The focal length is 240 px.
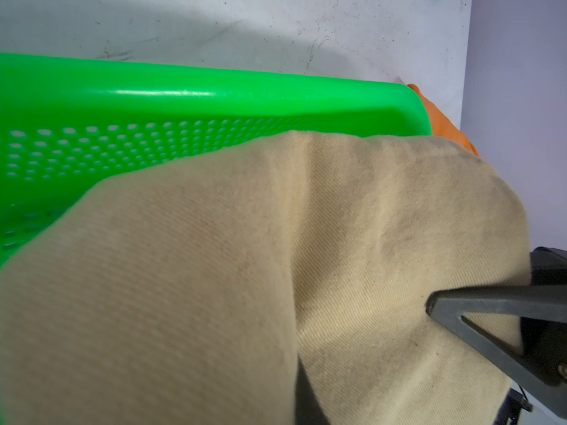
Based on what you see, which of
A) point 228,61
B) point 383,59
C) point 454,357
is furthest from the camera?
point 383,59

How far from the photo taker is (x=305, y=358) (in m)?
0.104

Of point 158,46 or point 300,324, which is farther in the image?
point 158,46

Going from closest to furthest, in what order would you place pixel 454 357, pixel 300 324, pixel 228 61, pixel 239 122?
pixel 300 324 < pixel 239 122 < pixel 454 357 < pixel 228 61

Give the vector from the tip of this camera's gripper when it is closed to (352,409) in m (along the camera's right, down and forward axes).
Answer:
(0.040, 0.035, 0.018)

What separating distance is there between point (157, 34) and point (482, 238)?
0.258 meters

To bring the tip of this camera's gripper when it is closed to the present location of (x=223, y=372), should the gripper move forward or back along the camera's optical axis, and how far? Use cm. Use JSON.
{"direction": "back", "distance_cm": 3.8}

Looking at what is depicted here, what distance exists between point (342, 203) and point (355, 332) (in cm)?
5.9

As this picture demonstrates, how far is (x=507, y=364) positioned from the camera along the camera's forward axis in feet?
0.529

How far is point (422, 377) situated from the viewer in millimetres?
147

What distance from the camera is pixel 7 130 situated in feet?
0.256

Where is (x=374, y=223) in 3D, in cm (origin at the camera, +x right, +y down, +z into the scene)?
(4.6, 0.5, 12.9)

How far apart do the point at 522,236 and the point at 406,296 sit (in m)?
0.095

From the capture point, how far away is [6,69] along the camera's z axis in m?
0.068

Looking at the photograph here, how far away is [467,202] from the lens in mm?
160

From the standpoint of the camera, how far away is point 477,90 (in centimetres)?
63.7

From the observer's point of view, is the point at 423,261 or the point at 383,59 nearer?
the point at 423,261

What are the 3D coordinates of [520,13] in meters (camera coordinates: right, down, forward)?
(0.520, -0.415, 0.579)

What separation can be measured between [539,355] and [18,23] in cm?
36.7

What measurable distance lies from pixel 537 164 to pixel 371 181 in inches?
26.47

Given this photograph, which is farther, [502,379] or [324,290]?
[502,379]

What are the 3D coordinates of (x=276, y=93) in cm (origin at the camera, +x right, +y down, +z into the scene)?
(-0.5, -6.4, 13.5)

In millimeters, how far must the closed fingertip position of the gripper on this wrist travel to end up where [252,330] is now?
34

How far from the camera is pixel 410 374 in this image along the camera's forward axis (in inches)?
5.47

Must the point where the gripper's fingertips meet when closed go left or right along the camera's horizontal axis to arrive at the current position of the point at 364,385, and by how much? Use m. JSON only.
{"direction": "right", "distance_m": 0.048}

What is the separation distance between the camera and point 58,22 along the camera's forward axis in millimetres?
132

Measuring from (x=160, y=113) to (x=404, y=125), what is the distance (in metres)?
0.209
